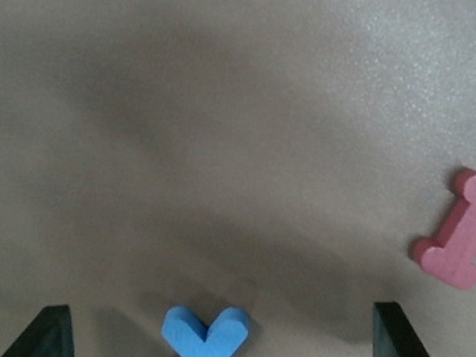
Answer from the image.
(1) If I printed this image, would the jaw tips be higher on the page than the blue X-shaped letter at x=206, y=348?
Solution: yes
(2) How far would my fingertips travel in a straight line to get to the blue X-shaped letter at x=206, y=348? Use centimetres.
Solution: roughly 1.6 cm
